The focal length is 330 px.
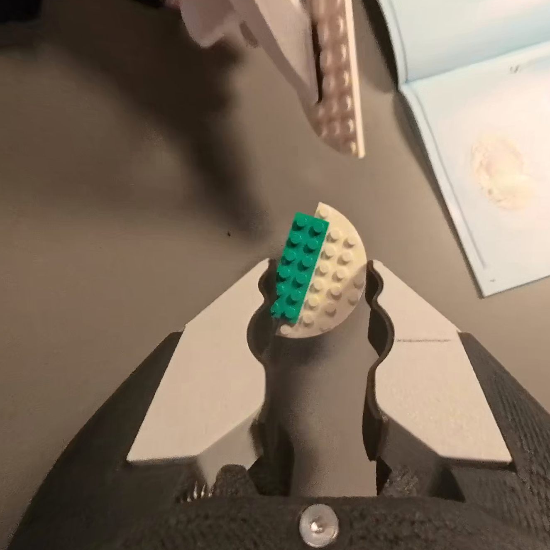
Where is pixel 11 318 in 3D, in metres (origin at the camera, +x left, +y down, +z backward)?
(0.132, 0.024, -0.194)

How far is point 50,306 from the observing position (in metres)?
0.192

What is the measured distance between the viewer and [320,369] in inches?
6.27

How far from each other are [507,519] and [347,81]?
13.7cm

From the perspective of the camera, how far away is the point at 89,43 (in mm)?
232

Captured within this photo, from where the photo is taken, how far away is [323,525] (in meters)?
0.050

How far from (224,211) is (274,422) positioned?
0.112m

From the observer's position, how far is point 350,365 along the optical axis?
0.157 meters

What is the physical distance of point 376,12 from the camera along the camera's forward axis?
0.667 feet

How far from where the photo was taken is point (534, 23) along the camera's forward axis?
172mm

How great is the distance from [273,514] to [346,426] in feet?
0.369

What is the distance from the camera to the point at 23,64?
23.6 cm

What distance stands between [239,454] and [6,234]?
202 millimetres

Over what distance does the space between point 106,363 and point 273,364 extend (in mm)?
84

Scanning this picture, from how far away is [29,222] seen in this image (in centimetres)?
20.7

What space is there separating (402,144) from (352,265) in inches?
3.22

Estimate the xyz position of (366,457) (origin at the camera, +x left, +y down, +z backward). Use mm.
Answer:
(-44, 85, -144)

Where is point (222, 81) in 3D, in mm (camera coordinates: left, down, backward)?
(27, -111, -209)
